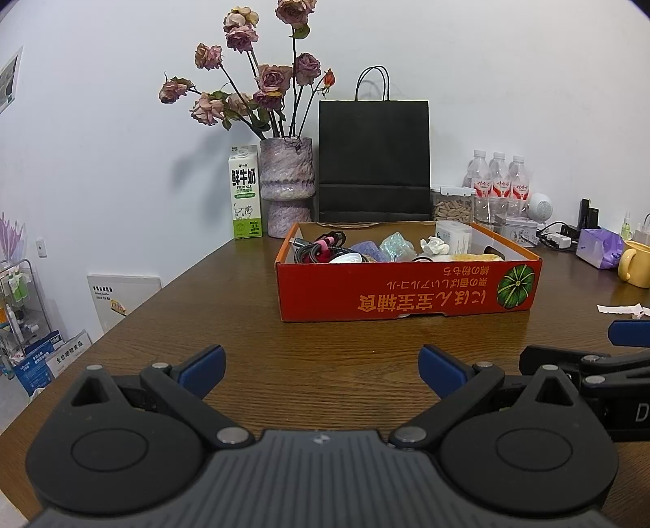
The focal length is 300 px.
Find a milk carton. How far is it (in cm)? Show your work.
Position in the image: (245, 193)
Edges: (230, 192), (259, 191)
Size in pixels = √((259 − 230)² + (192 − 191)²) = 29 px
Physical size ≈ 7.2 cm
Distance from the camera = focal length × physical size ÷ size in pixels = 300 × 7.2 ÷ 29 = 74.5 cm
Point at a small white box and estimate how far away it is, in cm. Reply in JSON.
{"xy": [453, 236], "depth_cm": 41.9}
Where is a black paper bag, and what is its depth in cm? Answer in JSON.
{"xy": [374, 161], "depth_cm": 64.4}
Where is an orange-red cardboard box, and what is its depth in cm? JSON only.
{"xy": [406, 291], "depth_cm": 32.3}
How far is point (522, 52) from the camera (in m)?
0.555
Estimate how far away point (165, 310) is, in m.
0.376
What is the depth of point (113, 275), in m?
0.967
